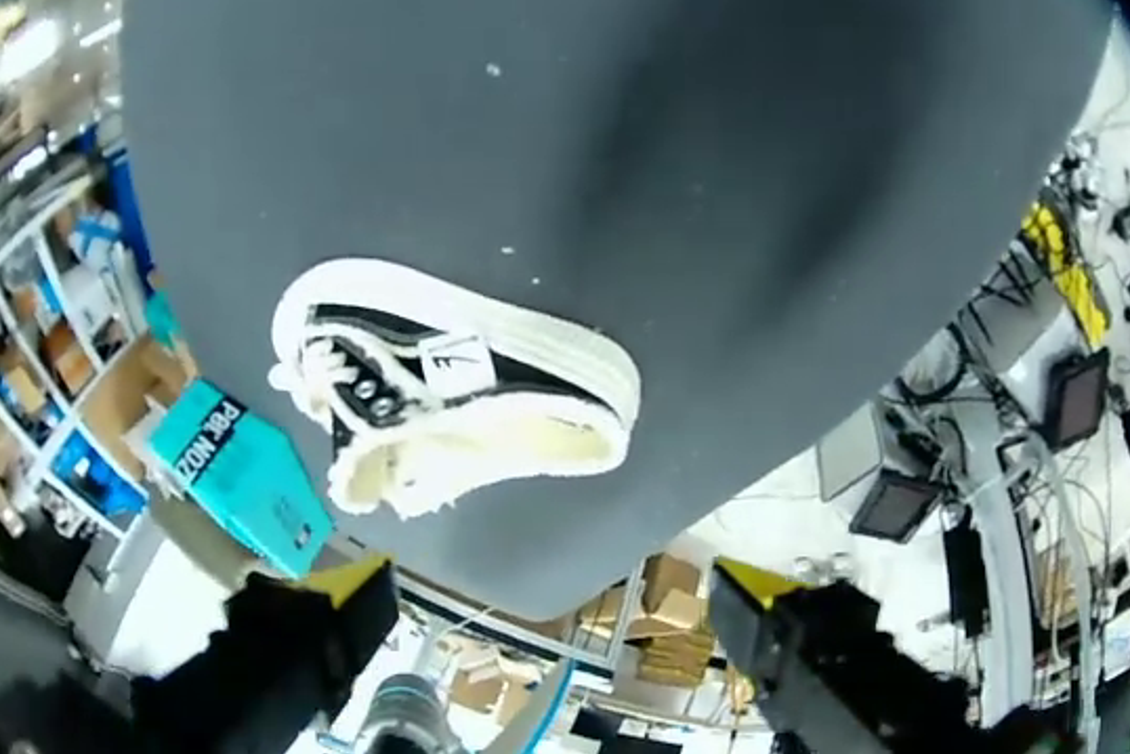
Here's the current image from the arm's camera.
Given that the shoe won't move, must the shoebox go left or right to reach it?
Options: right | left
right
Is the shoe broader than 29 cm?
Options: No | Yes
No
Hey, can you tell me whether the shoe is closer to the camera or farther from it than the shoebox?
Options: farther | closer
closer
